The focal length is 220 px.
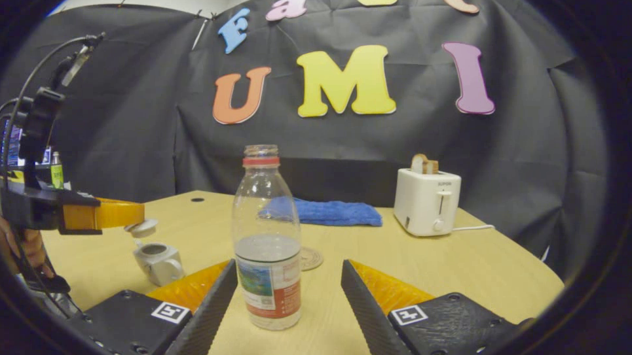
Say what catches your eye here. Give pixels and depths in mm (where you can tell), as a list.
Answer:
- water bottle [266,244]
- wooden table [462,265]: 294 mm
- round coaster [310,258]: 360 mm

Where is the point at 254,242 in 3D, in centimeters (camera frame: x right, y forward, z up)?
(-4.7, 15.6, -5.8)

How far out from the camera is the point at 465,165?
0.604m

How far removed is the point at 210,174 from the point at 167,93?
60.4 centimetres

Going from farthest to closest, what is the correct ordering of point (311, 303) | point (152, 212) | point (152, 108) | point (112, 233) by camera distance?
point (152, 108) > point (152, 212) > point (112, 233) > point (311, 303)

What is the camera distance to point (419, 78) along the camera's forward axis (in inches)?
24.26

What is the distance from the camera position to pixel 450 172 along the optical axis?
0.626m

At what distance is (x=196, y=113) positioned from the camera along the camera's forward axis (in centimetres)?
95.5

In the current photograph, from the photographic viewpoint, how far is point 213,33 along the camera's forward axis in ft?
3.138

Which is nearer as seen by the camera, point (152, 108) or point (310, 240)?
point (310, 240)

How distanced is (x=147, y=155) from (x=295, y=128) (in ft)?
2.496

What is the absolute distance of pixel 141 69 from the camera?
728 millimetres

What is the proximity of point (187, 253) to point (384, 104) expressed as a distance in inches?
29.32

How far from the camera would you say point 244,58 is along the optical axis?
870mm

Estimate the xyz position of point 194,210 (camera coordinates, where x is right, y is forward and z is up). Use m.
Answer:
(-0.411, 0.640, -0.124)

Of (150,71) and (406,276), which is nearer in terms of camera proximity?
(406,276)

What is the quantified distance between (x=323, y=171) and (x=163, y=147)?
86.7 centimetres

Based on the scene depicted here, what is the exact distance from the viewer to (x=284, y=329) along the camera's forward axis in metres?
0.176
